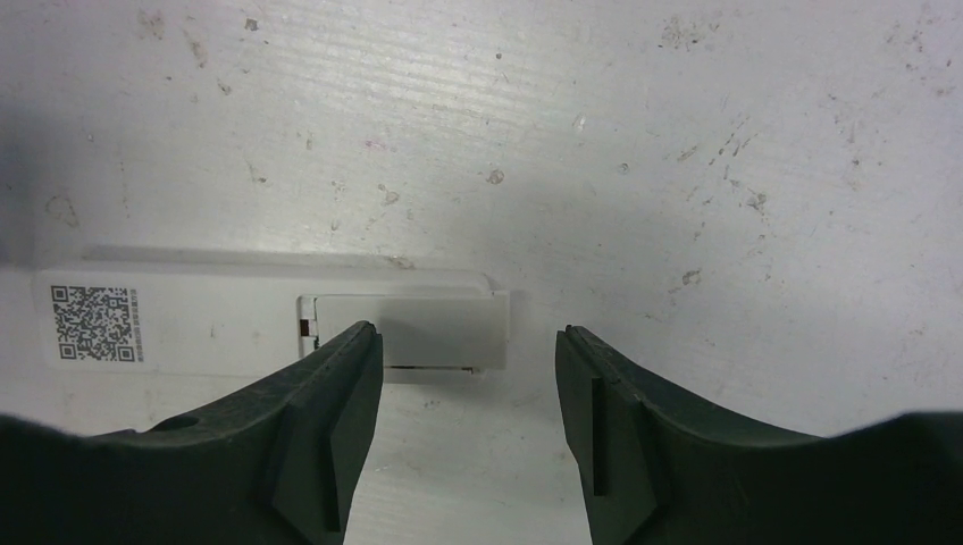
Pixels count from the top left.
Prompt: Is the tool tip left of the QR code label? (yes/no)
Response: no

Prompt: how much further does the gripper need to advance to be level with the QR code label
I need it in millimeters.
Response: 10 mm.

